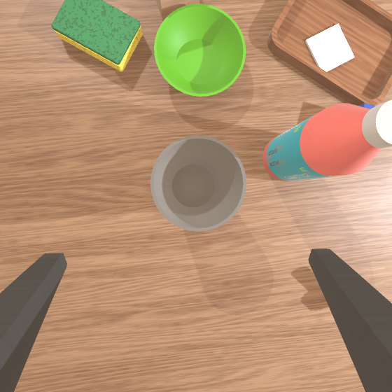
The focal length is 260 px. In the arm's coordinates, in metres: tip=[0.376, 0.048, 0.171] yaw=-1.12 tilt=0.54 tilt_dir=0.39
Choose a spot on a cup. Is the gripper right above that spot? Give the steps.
Cup: at (198, 183)
Spot straight below the gripper: (184, 218)
Gap right in the picture ≈ 0.021 m
Gap up in the picture ≈ 0.039 m
Picture right, in the arm's axes = (cos(yaw), sin(yaw)) = (cos(-1.12), sin(-1.12)) = (0.436, -0.900)
Picture up, in the arm's axes = (-sin(yaw), cos(yaw)) = (0.900, 0.436)
Move = gap right * picture right + gap up * picture up = 0.021 * (0.436, -0.900) + 0.039 * (0.900, 0.436) = (0.044, -0.002) m
Goal = tip + move = (0.376, 0.048) + (0.044, -0.002) = (0.420, 0.046) m
Length of the move = sqrt(0.044^2 + (-0.002)^2) = 0.044 m
Lined up (within 0.02 m)? 0.044 >= 0.02, so no
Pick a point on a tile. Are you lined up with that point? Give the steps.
Tile: at (329, 48)
Spot straight below the gripper: (184, 218)
Gap right in the picture ≈ 0.199 m
Gap up in the picture ≈ 0.216 m
Picture right, in the arm's axes = (cos(yaw), sin(yaw)) = (cos(-1.12), sin(-1.12)) = (0.436, -0.900)
Picture up, in the arm's axes = (-sin(yaw), cos(yaw)) = (0.900, 0.436)
Move = gap right * picture right + gap up * picture up = 0.199 * (0.436, -0.900) + 0.216 * (0.900, 0.436) = (0.281, -0.085) m
Goal = tip + move = (0.376, 0.048) + (0.281, -0.085) = (0.657, -0.037) m
Length of the move = sqrt(0.281^2 + (-0.085)^2) = 0.294 m
Lined up (within 0.02 m)? 0.294 >= 0.02, so no
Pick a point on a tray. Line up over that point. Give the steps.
Tray: at (360, 36)
Spot straight below the gripper: (184, 218)
Gap right in the picture ≈ 0.243 m
Gap up in the picture ≈ 0.235 m
Picture right, in the arm's axes = (cos(yaw), sin(yaw)) = (cos(-1.12), sin(-1.12)) = (0.436, -0.900)
Picture up, in the arm's axes = (-sin(yaw), cos(yaw)) = (0.900, 0.436)
Move = gap right * picture right + gap up * picture up = 0.243 * (0.436, -0.900) + 0.235 * (0.900, 0.436) = (0.317, -0.116) m
Goal = tip + move = (0.376, 0.048) + (0.317, -0.116) = (0.693, -0.068) m
Length of the move = sqrt(0.317^2 + (-0.116)^2) = 0.338 m
Already lined up (within 0.02 m)? 0.338 >= 0.02, so no
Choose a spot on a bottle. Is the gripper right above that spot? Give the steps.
Bottle: at (330, 143)
Spot straight below the gripper: (184, 218)
Gap right in the picture ≈ 0.117 m
Gap up in the picture ≈ 0.065 m
Picture right, in the arm's axes = (cos(yaw), sin(yaw)) = (cos(-1.12), sin(-1.12)) = (0.436, -0.900)
Picture up, in the arm's axes = (-sin(yaw), cos(yaw)) = (0.900, 0.436)
Move = gap right * picture right + gap up * picture up = 0.117 * (0.436, -0.900) + 0.065 * (0.900, 0.436) = (0.110, -0.077) m
Goal = tip + move = (0.376, 0.048) + (0.110, -0.077) = (0.486, -0.029) m
Length of the move = sqrt(0.110^2 + (-0.077)^2) = 0.134 m
Lined up (within 0.02 m)? 0.134 >= 0.02, so no
